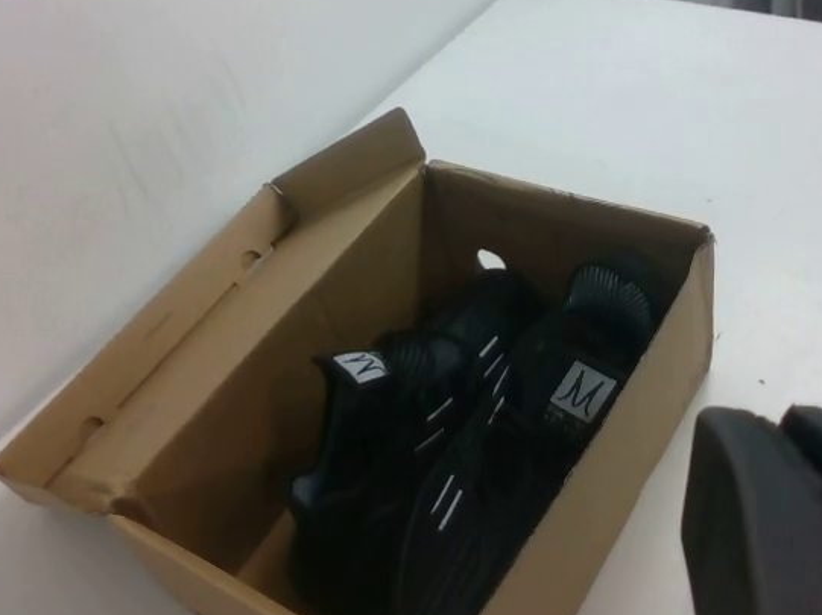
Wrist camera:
Teleop here, how wide is the white tongue label @ (x=587, y=389) so I can set the jaws? Reply in plain English.
To grasp the white tongue label @ (x=587, y=389), the gripper must open about 2.4 centimeters.
Report the depth value at the shoe @ (x=404, y=397). Reply in plain English.
The camera's distance to the shoe @ (x=404, y=397) comes out to 55.6 centimeters.
Looking at this photo, what's the depth of the white tongue label @ (x=587, y=389)? Reply in plain English.
The range from the camera to the white tongue label @ (x=587, y=389) is 48.7 centimeters.
